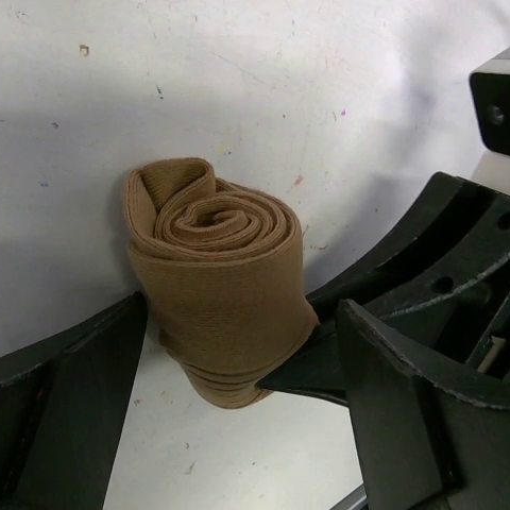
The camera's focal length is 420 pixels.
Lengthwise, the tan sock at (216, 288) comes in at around 9.7 cm.
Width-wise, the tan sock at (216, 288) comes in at 5.3 cm.
